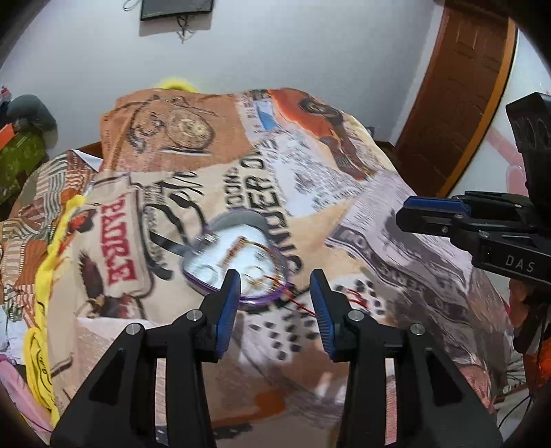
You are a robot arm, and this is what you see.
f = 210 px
depth order the heart-shaped purple-rimmed jewelry tray seen at (238, 255) vs the printed bedspread seen at (367, 220) - farther = The printed bedspread
the surface at (174, 294)-the surface at (237, 207) closer to camera = The surface at (174, 294)
the surface at (226, 397) camera distance = 123 mm
range to the surface at (274, 191) = 294 mm
depth at the surface at (321, 85) = 1298 mm
the surface at (428, 88) camera depth = 1286 mm
the surface at (372, 241) z-depth = 230 mm
